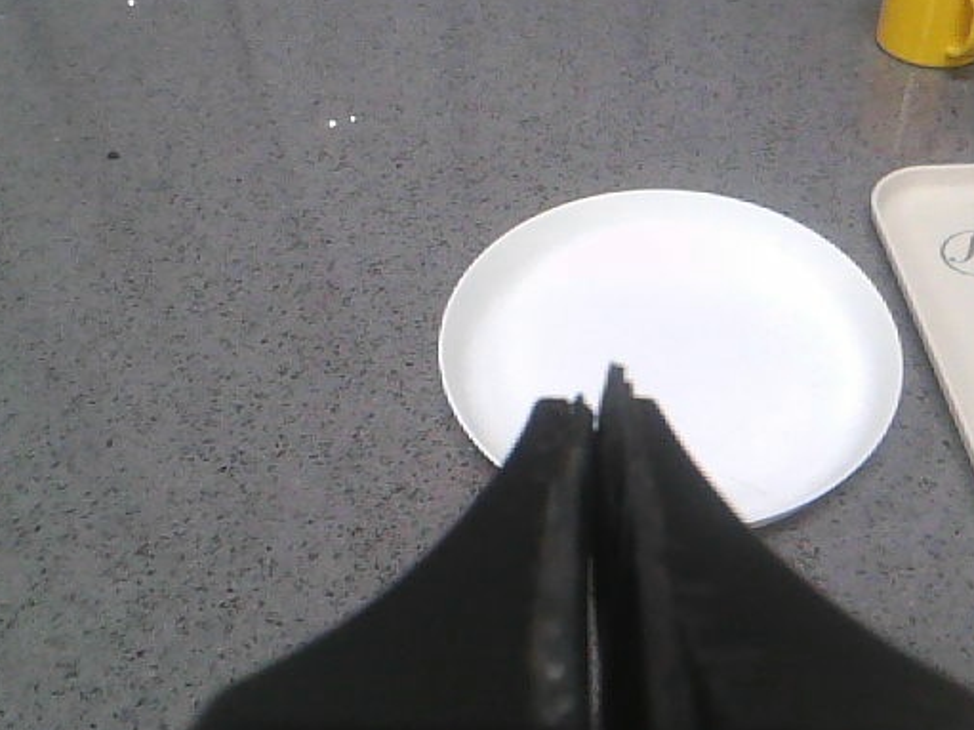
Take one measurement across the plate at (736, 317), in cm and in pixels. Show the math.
Actual span ≈ 18.5 cm
Opposite edges: (453, 291), (898, 398)
Span in pixels = √((898 − 453)² + (398 − 291)²) = 458 px
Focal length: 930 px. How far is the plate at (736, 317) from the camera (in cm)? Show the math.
Depth = focal length × actual span ÷ span in pixels = 930 × 18.5 ÷ 458 = 37.6 cm
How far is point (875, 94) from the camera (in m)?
0.553
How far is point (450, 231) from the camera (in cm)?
46.3
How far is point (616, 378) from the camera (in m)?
0.124
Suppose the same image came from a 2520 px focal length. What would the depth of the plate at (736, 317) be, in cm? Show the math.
Depth = focal length × actual span ÷ span in pixels = 2520 × 18.5 ÷ 458 = 101.8 cm
